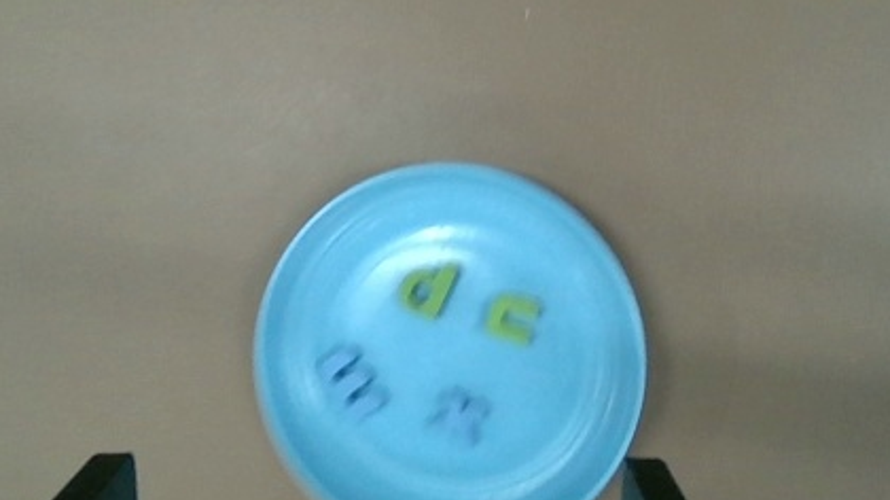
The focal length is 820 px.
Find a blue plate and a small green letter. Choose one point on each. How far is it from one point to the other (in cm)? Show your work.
Blue plate: at (450, 342), depth ≈ 43.7 cm
Small green letter: at (426, 289), depth ≈ 43.8 cm
Gap in the image plane ≈ 3.1 cm
Depth gap = 43.8 − 43.7 = 0.1 cm
Straight-line distance = √(gap in the image plane² + depth gap²) = √(3.1² + 0.1²) = 3.1 cm
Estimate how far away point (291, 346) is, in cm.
44.3
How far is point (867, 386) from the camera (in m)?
0.406
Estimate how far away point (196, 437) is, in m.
0.467
